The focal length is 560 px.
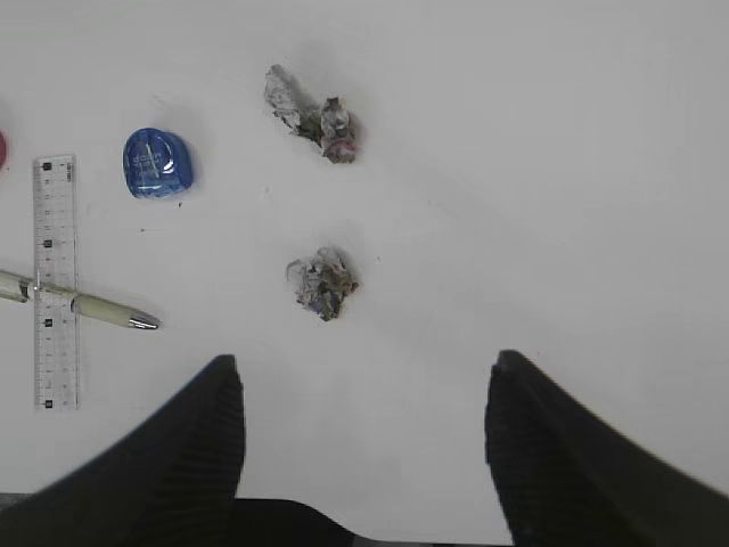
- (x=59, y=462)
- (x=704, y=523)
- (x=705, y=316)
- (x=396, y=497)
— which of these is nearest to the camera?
(x=704, y=523)

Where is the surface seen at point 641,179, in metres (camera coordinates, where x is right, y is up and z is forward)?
(0.153, 0.040, 0.313)

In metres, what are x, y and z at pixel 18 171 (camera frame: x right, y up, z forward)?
(-0.226, 0.052, 0.366)

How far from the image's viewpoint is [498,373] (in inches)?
4.26

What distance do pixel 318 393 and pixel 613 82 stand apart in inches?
9.79

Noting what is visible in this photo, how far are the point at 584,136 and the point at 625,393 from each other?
14.8 cm

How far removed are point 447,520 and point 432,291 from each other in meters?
0.139

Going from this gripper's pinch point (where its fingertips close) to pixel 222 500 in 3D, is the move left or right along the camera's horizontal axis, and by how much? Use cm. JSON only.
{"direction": "left", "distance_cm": 2.5}

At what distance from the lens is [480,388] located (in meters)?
0.332

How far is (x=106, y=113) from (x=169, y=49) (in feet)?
0.188

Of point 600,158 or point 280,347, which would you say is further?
point 280,347

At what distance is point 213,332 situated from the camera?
35.3 centimetres

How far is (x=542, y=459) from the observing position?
0.089 m

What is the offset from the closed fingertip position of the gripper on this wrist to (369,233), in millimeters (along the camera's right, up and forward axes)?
(3, 37, 215)

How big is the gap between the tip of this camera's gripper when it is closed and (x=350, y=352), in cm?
22.4

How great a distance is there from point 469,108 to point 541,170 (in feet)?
0.178

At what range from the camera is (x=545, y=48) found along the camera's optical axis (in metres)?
0.316

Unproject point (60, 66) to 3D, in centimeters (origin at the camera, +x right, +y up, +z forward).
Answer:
(-19.5, 11.8, 35.8)

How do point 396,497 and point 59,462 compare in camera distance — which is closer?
point 396,497

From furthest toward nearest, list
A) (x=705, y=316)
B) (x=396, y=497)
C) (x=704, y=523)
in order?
(x=396, y=497)
(x=705, y=316)
(x=704, y=523)

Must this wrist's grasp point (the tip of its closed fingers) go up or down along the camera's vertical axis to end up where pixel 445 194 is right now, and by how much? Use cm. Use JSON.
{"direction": "up", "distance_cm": 5.9}

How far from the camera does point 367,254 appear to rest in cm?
33.7

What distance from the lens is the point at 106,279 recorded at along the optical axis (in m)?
0.362

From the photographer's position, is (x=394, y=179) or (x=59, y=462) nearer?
(x=394, y=179)

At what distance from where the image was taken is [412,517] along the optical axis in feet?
1.123

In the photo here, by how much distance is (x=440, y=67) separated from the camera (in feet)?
1.065

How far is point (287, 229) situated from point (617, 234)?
192 mm
